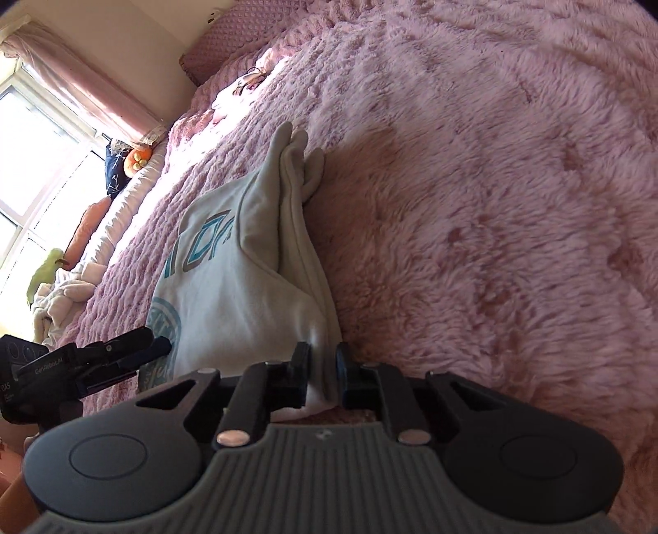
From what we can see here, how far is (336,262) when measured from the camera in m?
0.217

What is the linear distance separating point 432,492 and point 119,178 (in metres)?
2.039

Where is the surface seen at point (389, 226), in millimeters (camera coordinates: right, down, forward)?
(43, -34, 202)

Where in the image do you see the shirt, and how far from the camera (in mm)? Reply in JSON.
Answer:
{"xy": [230, 296], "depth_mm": 199}

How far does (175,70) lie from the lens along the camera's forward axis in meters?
1.669

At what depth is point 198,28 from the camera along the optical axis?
1605mm

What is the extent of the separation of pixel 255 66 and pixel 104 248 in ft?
3.889

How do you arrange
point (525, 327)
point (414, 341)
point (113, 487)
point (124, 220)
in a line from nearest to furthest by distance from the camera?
point (113, 487), point (525, 327), point (414, 341), point (124, 220)

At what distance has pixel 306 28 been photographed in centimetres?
112.1

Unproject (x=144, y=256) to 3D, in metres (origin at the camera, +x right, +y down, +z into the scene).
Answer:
(-0.400, -0.046, 0.601)

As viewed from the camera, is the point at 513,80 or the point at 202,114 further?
the point at 202,114

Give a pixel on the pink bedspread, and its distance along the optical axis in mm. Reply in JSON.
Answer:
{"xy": [493, 205], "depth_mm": 156}

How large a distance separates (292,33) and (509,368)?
1.651 m

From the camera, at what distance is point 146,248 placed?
0.643 metres

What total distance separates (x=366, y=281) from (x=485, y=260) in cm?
7.4

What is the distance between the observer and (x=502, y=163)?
164mm

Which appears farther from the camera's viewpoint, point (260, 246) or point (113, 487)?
point (260, 246)

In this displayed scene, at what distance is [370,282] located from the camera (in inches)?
7.35

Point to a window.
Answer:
[37,136]

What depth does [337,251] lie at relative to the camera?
8.77 inches
